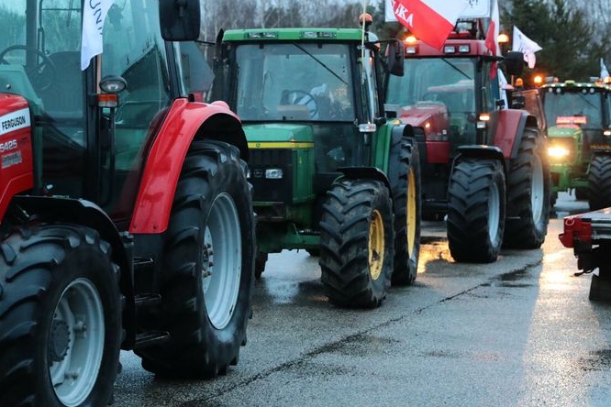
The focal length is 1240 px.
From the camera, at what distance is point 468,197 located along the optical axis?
13.1 m

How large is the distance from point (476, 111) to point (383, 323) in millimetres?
5615

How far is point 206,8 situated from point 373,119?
1838 inches

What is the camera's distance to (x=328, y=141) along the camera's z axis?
1106 cm

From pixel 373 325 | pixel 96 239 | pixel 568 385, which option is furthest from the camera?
pixel 373 325

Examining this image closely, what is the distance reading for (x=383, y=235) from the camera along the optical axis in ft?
35.3

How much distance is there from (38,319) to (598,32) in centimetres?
6196

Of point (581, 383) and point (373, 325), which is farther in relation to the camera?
point (373, 325)

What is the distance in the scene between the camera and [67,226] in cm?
575

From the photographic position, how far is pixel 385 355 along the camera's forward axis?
8.31 m

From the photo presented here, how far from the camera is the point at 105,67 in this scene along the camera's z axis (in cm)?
664

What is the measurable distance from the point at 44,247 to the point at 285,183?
16.8 feet

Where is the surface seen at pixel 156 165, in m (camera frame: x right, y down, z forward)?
(-0.84, -0.21, 6.93)

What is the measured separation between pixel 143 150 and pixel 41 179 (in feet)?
2.84

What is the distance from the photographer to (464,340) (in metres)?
8.94

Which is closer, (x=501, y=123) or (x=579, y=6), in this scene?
(x=501, y=123)

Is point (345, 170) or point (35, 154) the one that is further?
point (345, 170)

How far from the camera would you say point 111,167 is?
6480 millimetres

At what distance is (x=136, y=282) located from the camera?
22.3 feet

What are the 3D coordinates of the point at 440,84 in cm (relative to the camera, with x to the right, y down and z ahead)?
(163, -143, 1496)

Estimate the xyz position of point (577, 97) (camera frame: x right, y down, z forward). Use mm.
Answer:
(4827, -1890, 22271)

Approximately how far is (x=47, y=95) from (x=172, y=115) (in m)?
1.09

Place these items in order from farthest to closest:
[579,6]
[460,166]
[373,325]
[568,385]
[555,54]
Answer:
[579,6] → [555,54] → [460,166] → [373,325] → [568,385]
